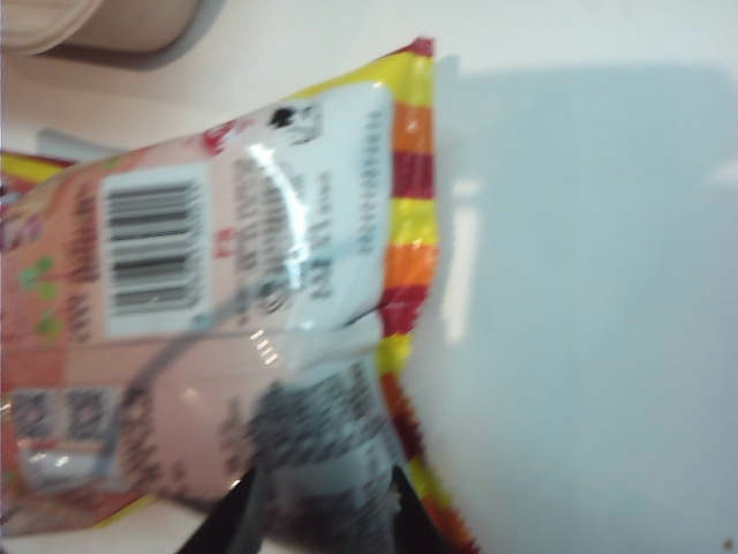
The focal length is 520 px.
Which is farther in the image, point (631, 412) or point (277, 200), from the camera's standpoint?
point (631, 412)

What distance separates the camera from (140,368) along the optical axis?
11.8cm

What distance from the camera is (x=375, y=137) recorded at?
0.119m

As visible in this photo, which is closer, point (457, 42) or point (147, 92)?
point (457, 42)

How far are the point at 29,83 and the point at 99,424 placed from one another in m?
0.185

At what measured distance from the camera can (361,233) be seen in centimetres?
11.9

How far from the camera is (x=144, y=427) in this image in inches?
4.65

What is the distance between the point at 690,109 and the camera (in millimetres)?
131

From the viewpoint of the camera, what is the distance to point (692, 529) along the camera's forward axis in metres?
0.130

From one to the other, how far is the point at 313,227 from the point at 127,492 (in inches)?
3.05

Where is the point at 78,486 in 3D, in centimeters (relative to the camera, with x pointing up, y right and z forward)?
(-5.2, -7.3, 12.9)

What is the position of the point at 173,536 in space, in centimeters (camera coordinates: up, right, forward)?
(-9.8, -7.6, 19.8)

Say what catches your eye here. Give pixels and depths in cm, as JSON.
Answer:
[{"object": "printed bag", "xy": [232, 290], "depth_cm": 11.5}]

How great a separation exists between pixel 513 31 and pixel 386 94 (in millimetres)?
52

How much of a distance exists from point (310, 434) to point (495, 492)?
0.065m

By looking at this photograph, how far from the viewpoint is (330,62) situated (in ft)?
0.561

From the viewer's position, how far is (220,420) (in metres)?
0.115
